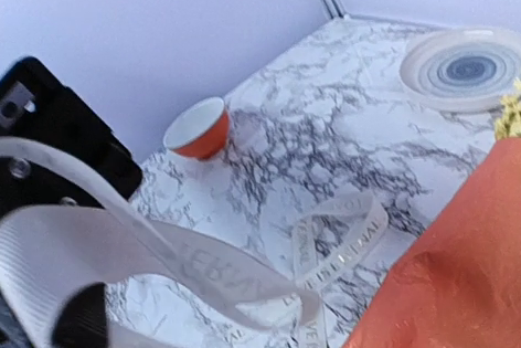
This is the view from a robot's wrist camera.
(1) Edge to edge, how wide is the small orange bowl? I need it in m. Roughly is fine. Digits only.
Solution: 0.10
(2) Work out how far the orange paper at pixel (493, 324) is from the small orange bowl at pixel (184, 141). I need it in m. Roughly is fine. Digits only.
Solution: 0.47
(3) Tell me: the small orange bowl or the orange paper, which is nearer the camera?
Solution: orange paper
